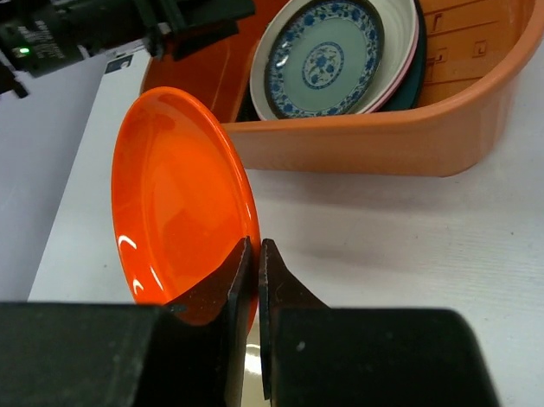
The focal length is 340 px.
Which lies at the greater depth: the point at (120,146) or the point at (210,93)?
the point at (210,93)

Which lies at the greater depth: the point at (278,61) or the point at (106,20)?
the point at (278,61)

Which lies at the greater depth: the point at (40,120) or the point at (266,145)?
the point at (40,120)

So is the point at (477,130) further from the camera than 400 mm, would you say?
no

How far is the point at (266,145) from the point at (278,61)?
149 mm

